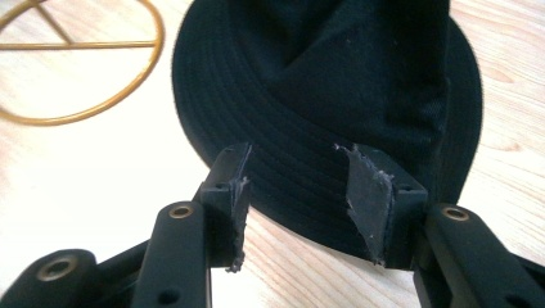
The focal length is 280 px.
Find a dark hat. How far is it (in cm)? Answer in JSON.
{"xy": [309, 75], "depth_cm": 15.3}
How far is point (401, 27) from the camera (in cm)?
11.8
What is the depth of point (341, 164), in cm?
17.2
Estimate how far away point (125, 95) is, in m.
0.23
